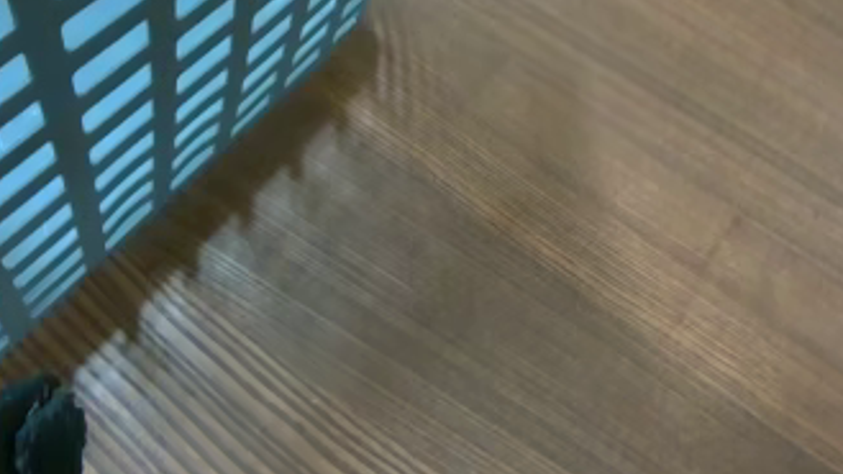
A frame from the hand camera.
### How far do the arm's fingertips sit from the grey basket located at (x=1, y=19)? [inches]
5.6 inches

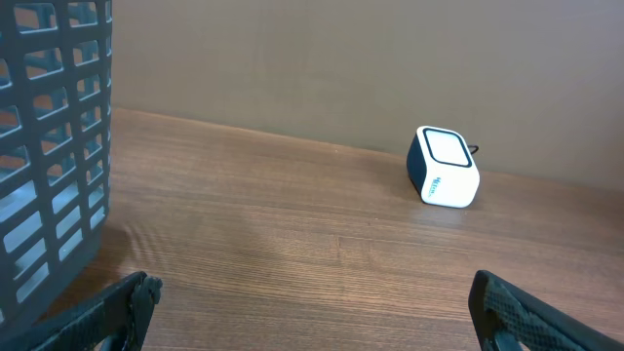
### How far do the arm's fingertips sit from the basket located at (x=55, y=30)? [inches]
7.7 inches

